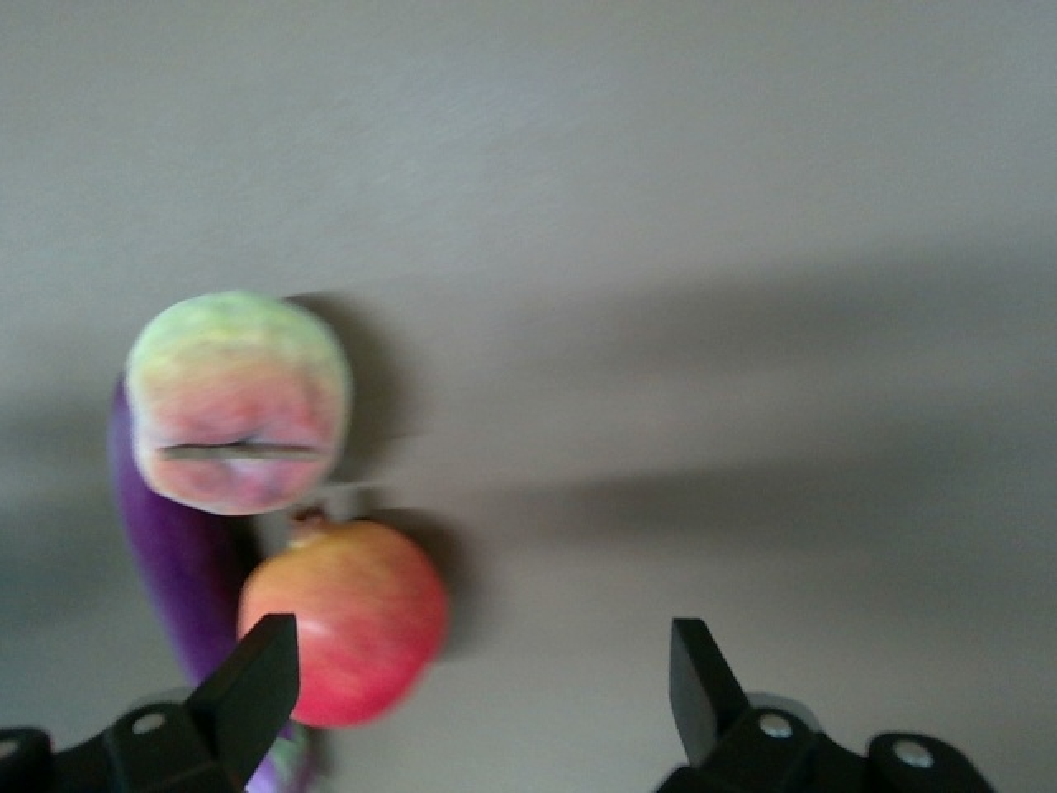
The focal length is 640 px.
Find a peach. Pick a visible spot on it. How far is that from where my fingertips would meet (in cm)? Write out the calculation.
Where the fingertips would meet: at (490, 631), depth ~ 16.4 cm
Peach: at (236, 375), depth ~ 20.3 cm
Ahead = object depth - fingertip depth = 20.3 - 16.4 = 3.9 cm
Right of the fingertips ~ -8.3 cm
Down from the fingertips ~ -6.7 cm
Distance = sqrt(ahead**2 + right**2 + down**2) = sqrt(3.9**2 + (-8.3)**2 + (-6.7)**2) = 11.4 cm
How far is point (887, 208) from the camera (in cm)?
22.3
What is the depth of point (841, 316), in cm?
23.4
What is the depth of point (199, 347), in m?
0.201
